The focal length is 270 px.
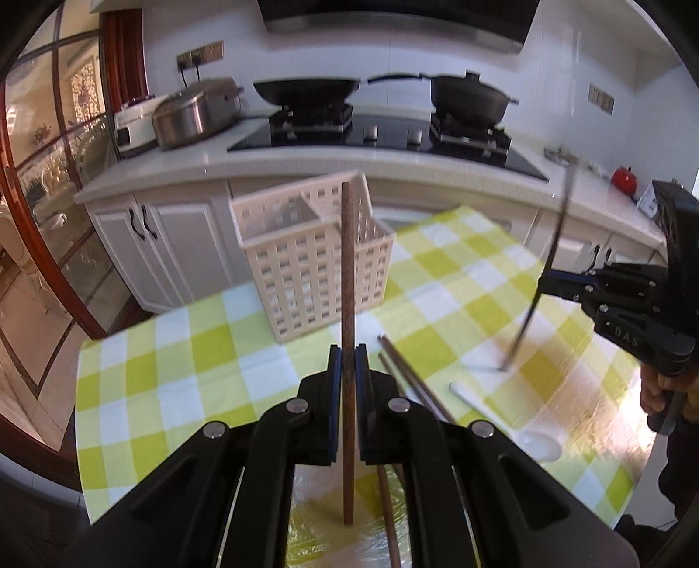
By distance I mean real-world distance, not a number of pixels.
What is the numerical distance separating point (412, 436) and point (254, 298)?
0.317m

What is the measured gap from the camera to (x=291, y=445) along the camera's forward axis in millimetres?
66

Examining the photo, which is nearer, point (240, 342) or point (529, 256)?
point (240, 342)

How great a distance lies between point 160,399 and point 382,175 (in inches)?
20.10

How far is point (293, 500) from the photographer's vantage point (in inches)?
7.07

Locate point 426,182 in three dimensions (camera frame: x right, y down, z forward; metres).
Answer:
(0.151, -0.205, 0.480)

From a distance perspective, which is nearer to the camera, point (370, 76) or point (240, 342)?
point (240, 342)

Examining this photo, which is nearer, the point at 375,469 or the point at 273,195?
the point at 375,469

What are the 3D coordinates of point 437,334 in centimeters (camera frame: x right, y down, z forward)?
(10.7, 5.6, 30.8)

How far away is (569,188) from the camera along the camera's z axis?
0.452 meters

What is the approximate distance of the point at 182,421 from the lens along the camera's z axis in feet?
0.727

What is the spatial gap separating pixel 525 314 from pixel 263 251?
1.151 ft

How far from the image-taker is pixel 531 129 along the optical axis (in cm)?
78.2

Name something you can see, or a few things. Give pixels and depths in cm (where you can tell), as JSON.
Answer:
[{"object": "white counter", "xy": [184, 171], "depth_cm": 51.2}, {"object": "cream slotted utensil basket", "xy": [306, 258], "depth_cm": 22.8}, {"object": "lidded pot", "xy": [470, 98], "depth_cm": 49.9}, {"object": "wok", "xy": [306, 90], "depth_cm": 53.4}, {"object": "rice cooker", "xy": [135, 129]}, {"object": "brown wooden chopstick", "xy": [347, 271]}]

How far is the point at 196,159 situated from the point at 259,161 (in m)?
0.216

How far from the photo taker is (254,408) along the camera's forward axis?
24.1 centimetres

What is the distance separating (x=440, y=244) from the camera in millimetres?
431

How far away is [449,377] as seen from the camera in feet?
0.877
